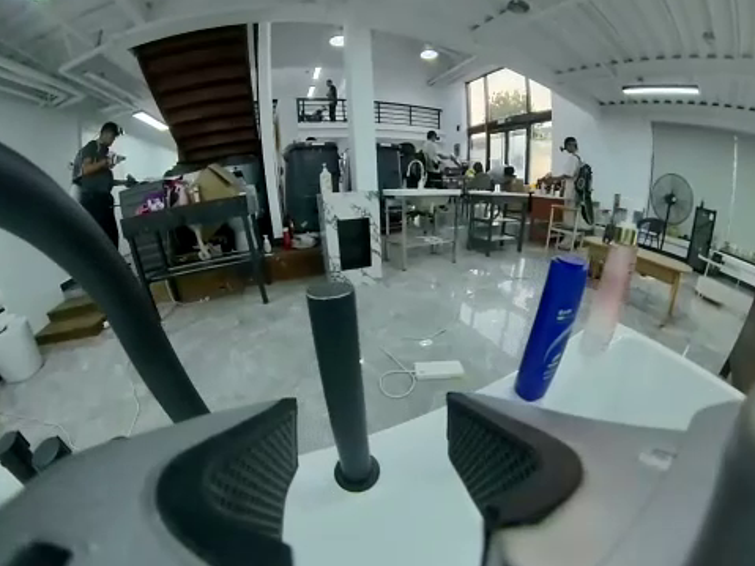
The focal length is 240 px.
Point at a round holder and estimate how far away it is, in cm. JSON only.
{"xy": [357, 480], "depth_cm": 18.7}
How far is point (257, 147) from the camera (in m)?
3.307
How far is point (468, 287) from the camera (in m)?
1.984
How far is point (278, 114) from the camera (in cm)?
281.6
